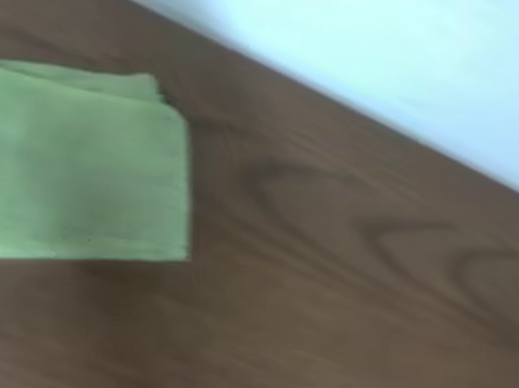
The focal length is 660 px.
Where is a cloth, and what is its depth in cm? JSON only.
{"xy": [51, 145], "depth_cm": 38.5}
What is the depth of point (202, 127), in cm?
49.2
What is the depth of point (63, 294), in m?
0.404
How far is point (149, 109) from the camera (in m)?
0.429
